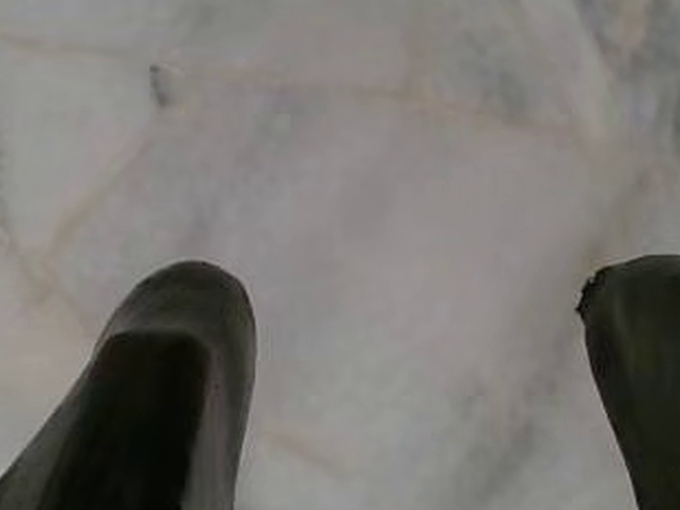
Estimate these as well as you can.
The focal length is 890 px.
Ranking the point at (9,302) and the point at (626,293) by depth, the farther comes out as the point at (9,302).
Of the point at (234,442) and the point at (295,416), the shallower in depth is the point at (234,442).
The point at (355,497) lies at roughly 64 cm from the camera.
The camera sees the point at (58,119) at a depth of 63 cm.
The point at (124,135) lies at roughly 63 cm from the camera.
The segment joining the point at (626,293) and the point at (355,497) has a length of 57 cm.
